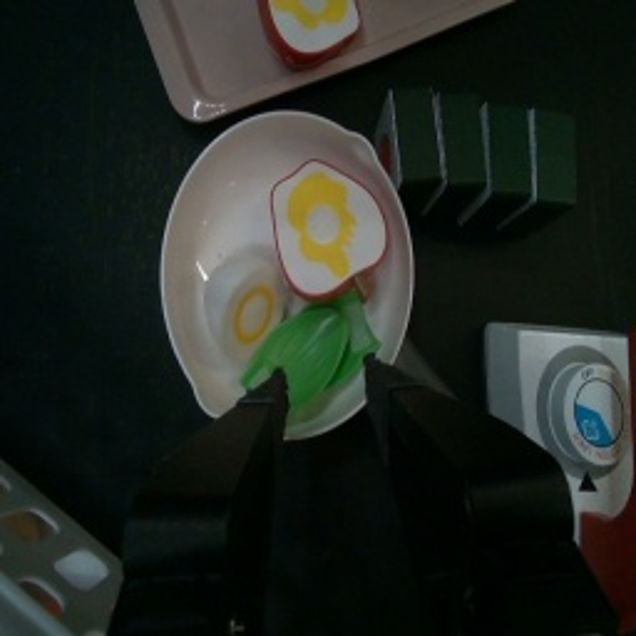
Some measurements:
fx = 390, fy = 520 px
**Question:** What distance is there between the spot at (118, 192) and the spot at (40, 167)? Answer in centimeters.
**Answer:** approx 4.1 cm

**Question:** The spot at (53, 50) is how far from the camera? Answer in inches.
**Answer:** Close to 8.1 in.

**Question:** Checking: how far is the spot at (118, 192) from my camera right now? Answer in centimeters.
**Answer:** Its depth is about 20.2 cm.

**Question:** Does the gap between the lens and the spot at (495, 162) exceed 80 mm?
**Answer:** Yep

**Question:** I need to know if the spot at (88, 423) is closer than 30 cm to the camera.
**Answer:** Yep

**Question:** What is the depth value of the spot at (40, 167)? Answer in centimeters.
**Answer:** Around 20.0 cm.

